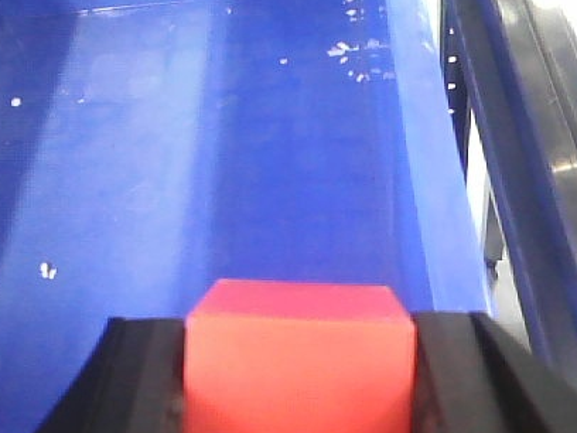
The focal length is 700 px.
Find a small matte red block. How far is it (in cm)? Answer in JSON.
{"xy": [300, 370], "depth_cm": 9.8}
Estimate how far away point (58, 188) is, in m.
0.473
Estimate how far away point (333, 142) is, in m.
0.473
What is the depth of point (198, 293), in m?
0.408
